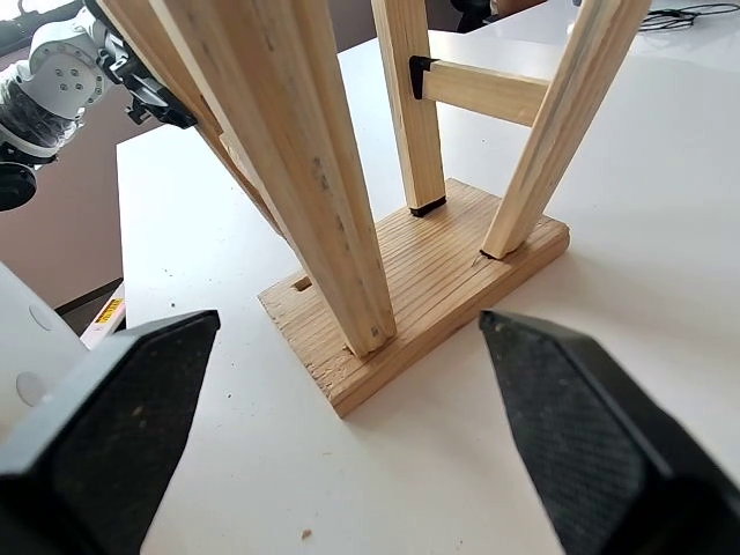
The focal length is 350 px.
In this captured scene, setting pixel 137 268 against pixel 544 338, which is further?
pixel 137 268

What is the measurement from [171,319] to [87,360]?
22 mm

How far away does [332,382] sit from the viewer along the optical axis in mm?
236

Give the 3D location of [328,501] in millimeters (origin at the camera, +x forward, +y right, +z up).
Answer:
(207, -19, -120)

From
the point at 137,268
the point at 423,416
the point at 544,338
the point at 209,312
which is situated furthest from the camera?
the point at 137,268

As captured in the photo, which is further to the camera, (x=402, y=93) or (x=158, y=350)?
(x=402, y=93)

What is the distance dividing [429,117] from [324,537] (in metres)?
0.299

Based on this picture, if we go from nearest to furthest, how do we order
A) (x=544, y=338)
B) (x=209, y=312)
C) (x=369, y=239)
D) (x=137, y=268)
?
1. (x=544, y=338)
2. (x=209, y=312)
3. (x=369, y=239)
4. (x=137, y=268)

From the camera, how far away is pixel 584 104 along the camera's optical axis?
0.189 metres

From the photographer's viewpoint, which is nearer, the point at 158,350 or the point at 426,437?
the point at 158,350

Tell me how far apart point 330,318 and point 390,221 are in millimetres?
128

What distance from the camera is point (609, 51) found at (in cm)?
16.8

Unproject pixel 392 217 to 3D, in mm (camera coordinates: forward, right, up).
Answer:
(350, 31, 80)

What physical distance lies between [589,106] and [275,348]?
26.8cm

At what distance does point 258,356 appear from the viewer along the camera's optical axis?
297 mm

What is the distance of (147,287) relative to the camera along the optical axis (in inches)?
15.69

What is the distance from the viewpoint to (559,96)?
0.615 feet

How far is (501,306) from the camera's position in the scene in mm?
271

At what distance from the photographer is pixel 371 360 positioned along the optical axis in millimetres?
240

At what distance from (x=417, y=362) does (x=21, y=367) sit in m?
0.233

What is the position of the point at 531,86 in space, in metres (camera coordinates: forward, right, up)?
(0.207, 0.100, 0.125)

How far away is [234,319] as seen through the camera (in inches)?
13.10

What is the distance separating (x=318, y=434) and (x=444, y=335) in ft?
0.371
